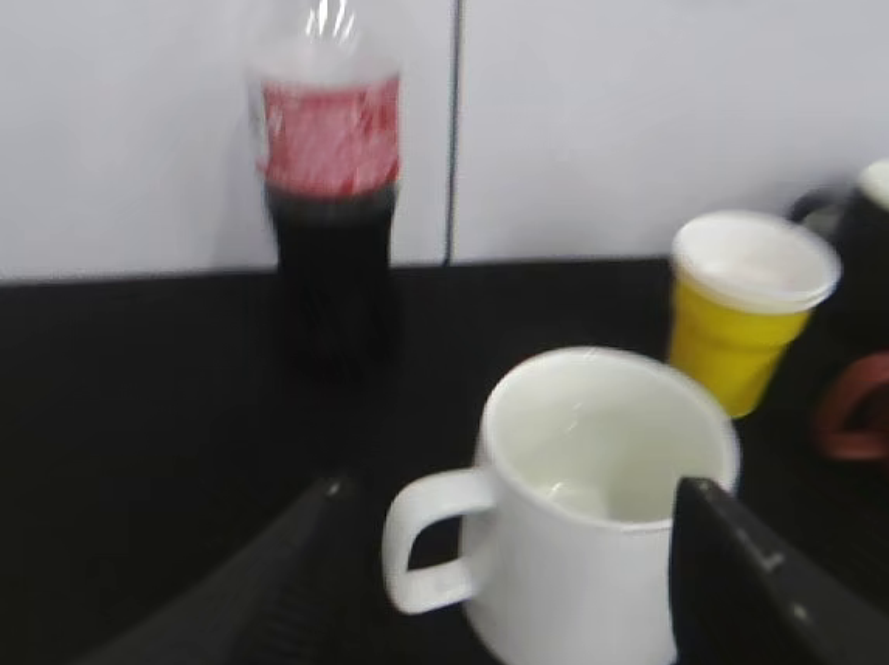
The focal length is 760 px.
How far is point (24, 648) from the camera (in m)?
0.246
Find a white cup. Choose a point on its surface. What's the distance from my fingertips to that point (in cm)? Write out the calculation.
Where the fingertips would meet: at (513, 552), depth ≈ 12.0 cm
White cup: at (591, 434), depth ≈ 28.7 cm
Ahead = object depth − fingertip depth = 28.7 − 12.0 = 16.7 cm
Right of the fingertips ≈ 3.3 cm
Down from the fingertips ≈ 0.5 cm
Straight-line distance = √(ahead² + right² + down²) = √(16.7² + 3.3² + 0.5²) = 17.0 cm
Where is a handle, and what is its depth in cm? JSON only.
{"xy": [432, 499], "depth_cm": 22.6}
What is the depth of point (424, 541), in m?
0.295
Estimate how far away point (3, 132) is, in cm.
37.2
